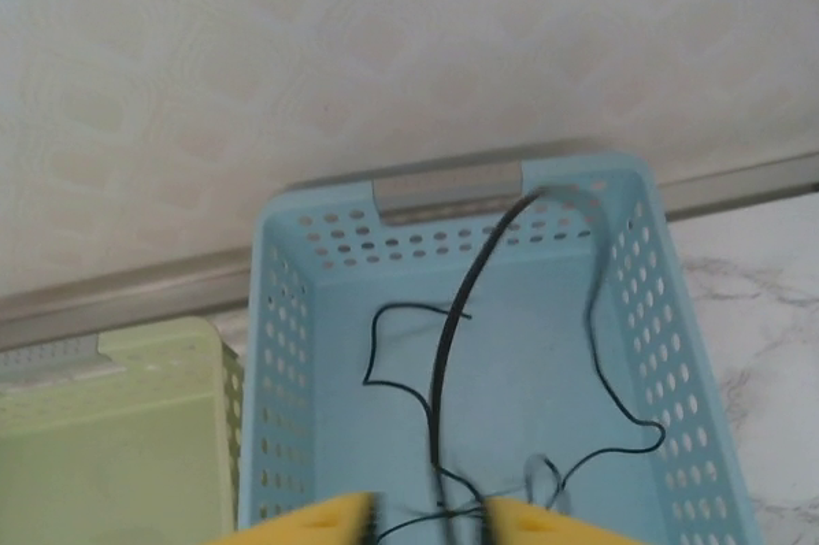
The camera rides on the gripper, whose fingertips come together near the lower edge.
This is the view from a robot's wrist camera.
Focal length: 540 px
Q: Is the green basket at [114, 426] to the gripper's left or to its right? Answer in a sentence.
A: The green basket at [114, 426] is positioned to the gripper's left.
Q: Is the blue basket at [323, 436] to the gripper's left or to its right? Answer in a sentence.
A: The blue basket at [323, 436] is positioned to the gripper's left.
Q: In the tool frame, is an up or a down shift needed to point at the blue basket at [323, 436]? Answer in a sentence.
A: In the gripper frame, the vertical direction toward the blue basket at [323, 436] is down.
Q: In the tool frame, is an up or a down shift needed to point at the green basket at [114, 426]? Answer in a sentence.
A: For pointing at the green basket at [114, 426], the required vertical shift in gripper coordinates is down.
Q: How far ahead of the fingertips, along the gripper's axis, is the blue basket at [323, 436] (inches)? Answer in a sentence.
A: Along where the gripper points, the separation between its tips and the blue basket at [323, 436] is 7.4 in.
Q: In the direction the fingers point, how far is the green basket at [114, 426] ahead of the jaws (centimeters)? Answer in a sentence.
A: Along the tool axis, the green basket at [114, 426] sits beyond the tool tip by 20.3 cm.
